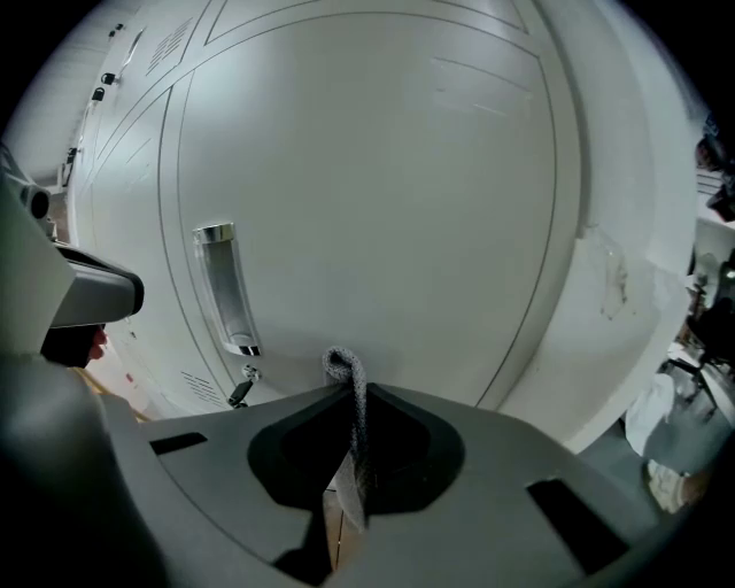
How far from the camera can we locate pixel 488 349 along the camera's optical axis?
4.44 inches

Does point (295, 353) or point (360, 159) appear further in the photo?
point (295, 353)

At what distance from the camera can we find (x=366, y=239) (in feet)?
0.288

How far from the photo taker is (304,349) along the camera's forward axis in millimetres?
120

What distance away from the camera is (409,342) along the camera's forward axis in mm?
113

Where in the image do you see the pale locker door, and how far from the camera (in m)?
[391, 172], 0.074 m

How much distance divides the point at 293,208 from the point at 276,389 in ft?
0.516

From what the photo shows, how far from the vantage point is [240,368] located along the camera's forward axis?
0.445 ft

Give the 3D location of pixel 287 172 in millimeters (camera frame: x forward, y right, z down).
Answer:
(75, -41, -64)

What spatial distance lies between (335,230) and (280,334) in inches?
3.25

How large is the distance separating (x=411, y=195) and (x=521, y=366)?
17.0 centimetres

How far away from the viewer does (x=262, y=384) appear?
0.467 feet

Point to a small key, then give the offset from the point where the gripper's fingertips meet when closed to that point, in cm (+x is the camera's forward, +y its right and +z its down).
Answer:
(241, 393), offset (2.0, -10.8, 3.8)

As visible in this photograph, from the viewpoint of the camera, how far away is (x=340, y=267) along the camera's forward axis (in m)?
0.095

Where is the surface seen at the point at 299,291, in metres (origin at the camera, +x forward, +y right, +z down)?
(0.102, -0.041, -0.002)

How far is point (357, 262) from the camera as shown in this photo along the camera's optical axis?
9.3cm

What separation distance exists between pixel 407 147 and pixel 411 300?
82mm

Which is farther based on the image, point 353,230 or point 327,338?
point 327,338

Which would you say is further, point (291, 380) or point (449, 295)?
point (291, 380)

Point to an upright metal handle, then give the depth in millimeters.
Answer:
[224,287], 103 millimeters
